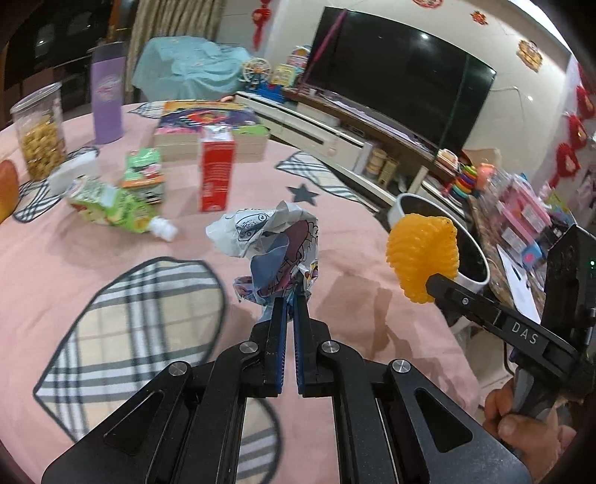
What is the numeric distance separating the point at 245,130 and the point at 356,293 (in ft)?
0.939

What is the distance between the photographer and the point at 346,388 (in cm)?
5.7

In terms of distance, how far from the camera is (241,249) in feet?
0.357

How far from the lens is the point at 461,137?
94.3 centimetres

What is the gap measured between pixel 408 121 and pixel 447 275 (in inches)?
54.94

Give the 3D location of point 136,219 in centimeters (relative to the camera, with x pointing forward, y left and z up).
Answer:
(17.7, 13.8, 2.3)

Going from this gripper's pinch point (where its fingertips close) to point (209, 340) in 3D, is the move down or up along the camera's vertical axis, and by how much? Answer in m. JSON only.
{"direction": "down", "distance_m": 0.033}

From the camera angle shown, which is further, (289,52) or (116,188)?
(289,52)

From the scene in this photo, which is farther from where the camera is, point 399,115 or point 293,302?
point 399,115

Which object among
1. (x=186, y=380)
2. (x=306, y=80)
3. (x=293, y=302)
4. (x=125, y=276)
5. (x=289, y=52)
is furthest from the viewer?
(x=289, y=52)

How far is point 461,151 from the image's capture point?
1.006 meters

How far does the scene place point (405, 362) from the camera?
0.064 m

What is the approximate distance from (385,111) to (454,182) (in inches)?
24.23

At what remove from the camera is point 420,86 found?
0.948m

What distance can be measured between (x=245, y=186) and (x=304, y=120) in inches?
52.10

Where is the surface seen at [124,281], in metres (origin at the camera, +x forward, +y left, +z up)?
(0.156, 0.135, -0.031)

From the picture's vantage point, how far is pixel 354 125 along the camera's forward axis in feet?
4.040

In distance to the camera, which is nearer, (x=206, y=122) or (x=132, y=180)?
(x=132, y=180)

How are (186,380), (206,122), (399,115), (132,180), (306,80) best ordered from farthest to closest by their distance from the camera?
(306,80), (399,115), (206,122), (132,180), (186,380)

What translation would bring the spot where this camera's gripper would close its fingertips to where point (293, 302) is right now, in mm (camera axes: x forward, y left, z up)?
(-16, -4, 6)

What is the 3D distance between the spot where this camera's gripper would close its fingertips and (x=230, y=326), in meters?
0.057

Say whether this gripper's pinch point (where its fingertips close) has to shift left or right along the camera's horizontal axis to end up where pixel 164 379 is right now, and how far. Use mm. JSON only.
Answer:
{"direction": "left", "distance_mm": 40}

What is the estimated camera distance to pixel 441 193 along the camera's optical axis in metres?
1.055

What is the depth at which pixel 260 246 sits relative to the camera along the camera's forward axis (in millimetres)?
110

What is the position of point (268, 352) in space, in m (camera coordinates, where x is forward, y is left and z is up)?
(0.078, 0.007, -0.039)

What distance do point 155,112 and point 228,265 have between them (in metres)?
0.487

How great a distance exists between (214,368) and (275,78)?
1978 millimetres
